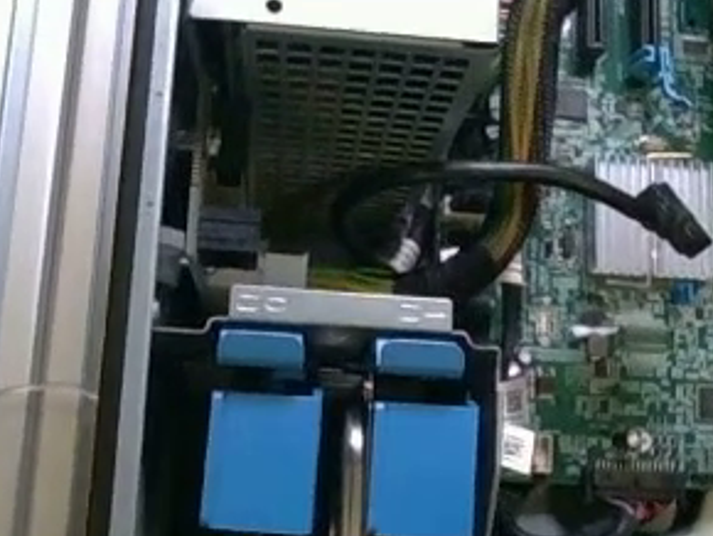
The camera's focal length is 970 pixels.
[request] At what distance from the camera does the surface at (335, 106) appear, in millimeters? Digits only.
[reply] 233
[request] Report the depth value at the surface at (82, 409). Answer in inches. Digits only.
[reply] 13.4
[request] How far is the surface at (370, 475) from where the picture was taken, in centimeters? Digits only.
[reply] 18.6
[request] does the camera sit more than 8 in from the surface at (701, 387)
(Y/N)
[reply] Y.
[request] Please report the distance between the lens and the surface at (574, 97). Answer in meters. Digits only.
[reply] 0.355
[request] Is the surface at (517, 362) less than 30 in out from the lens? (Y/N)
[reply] Y.
